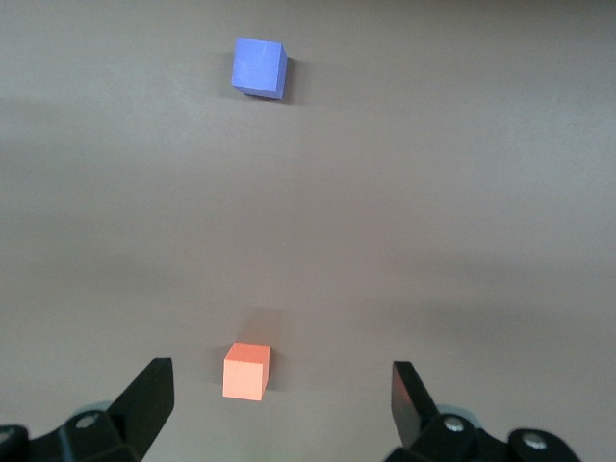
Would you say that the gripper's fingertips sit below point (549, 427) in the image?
No.
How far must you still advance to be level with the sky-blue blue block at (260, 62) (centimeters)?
34.5 centimeters.
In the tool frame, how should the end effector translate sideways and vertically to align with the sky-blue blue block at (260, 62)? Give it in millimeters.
Left 51 millimeters, up 241 millimeters.
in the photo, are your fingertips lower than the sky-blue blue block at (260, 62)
Yes.
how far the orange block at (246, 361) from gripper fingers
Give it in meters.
0.437 meters.
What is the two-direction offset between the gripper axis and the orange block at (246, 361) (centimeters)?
Left 8.3 centimeters, down 18.4 centimeters.
